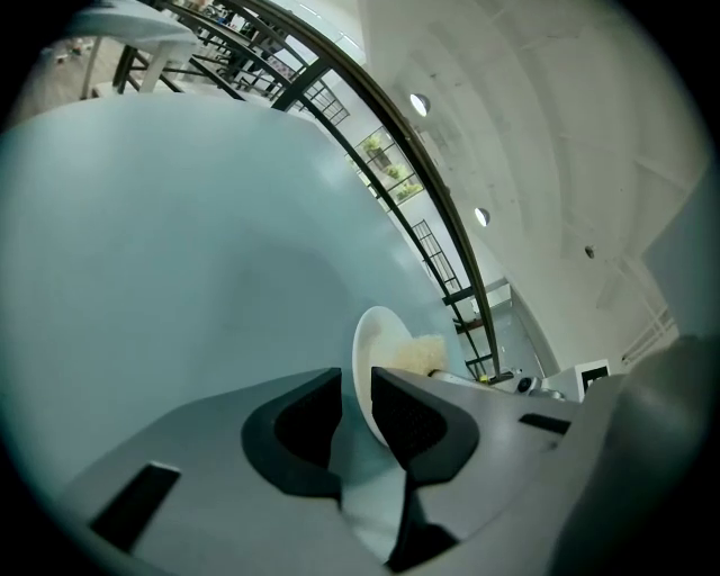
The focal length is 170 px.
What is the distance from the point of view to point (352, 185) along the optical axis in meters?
0.418

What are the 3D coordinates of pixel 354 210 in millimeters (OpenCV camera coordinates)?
(-6, -159, 337)

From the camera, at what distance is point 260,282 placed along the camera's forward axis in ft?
0.369

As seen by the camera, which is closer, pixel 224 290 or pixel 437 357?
pixel 224 290

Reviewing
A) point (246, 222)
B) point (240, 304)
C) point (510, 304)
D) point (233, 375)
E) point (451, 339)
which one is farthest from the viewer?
point (510, 304)

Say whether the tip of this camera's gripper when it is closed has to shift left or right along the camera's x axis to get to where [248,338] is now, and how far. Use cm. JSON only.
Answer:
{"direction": "left", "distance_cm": 7.4}

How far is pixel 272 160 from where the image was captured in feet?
0.596

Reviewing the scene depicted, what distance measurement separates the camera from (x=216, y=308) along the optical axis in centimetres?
8.1

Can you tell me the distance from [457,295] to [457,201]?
532.1 centimetres

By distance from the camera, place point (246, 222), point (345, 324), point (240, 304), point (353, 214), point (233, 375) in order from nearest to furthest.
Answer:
point (233, 375), point (240, 304), point (246, 222), point (345, 324), point (353, 214)

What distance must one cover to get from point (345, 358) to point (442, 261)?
18.520 feet

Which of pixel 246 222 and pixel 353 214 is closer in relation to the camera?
pixel 246 222

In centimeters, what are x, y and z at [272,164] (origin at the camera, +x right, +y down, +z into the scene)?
(-10.9, -15.8, 17.8)

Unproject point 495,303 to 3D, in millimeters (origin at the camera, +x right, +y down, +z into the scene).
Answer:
(4090, 470, 4277)

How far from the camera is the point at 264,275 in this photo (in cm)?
11.8

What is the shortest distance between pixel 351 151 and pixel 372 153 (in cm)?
584.8

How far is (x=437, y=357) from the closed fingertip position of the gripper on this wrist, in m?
0.063

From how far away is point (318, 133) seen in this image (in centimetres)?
41.5

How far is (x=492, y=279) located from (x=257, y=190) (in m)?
5.190

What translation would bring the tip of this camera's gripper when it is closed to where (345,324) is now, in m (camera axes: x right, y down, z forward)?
(-0.020, -0.016, 0.057)

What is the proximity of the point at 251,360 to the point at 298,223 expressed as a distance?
145 millimetres

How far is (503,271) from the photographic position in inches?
140.41

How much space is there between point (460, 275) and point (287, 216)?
522.9 cm

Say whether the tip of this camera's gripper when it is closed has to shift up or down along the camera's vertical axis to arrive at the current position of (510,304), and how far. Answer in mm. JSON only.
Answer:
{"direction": "down", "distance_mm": 436}

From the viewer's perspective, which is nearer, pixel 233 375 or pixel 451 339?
pixel 233 375

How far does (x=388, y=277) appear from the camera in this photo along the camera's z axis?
0.327 meters

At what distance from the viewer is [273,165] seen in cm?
17.9
